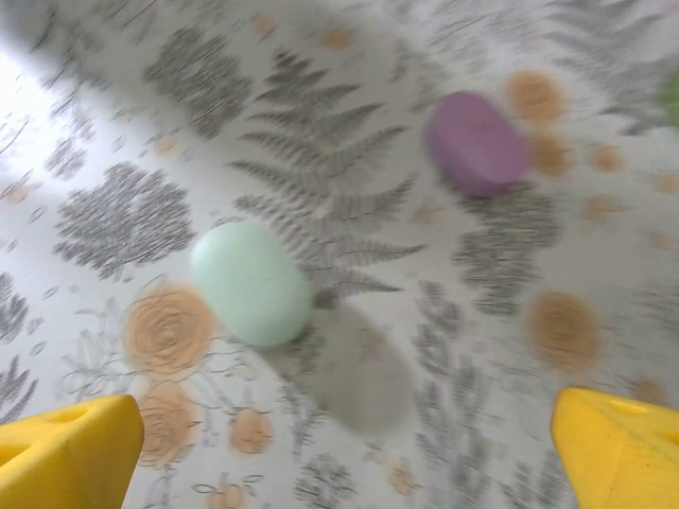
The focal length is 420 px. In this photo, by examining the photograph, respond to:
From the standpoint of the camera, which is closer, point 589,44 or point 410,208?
point 410,208

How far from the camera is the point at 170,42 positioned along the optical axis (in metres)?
0.237

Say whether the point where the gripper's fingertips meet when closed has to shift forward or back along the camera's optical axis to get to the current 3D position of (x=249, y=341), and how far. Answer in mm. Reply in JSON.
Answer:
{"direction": "forward", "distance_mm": 81}

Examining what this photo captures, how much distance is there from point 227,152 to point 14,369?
0.452ft

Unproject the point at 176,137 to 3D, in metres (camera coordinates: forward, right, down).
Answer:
(0.219, -0.088, -0.062)

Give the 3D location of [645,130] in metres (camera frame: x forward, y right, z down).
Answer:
(0.265, 0.196, -0.080)

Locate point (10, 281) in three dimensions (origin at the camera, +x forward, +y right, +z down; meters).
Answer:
(0.185, -0.151, 0.012)

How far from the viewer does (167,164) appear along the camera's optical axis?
21.3cm

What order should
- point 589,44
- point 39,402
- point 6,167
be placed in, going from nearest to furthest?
point 39,402 → point 6,167 → point 589,44

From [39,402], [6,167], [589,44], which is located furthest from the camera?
[589,44]

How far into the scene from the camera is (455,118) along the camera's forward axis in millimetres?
216

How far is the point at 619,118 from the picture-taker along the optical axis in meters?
0.266

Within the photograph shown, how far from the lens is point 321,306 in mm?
201

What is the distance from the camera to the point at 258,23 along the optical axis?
24.9 centimetres

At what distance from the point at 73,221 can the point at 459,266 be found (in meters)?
0.194

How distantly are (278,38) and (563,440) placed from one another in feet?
0.815

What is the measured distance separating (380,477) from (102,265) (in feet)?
0.525

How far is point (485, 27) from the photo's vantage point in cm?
27.4

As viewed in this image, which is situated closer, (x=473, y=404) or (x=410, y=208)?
(x=473, y=404)

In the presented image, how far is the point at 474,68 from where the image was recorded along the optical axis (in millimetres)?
262

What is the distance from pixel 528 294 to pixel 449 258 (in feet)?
0.153

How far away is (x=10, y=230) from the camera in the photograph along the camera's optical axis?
192mm

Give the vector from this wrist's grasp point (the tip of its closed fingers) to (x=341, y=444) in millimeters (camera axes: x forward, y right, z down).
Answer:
(90, -2, 49)

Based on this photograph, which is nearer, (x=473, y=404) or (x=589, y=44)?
(x=473, y=404)

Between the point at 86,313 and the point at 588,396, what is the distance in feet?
0.640

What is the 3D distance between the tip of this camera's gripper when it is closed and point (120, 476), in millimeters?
50

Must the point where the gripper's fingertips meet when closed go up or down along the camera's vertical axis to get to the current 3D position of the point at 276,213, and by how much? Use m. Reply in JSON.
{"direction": "up", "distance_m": 0.056}
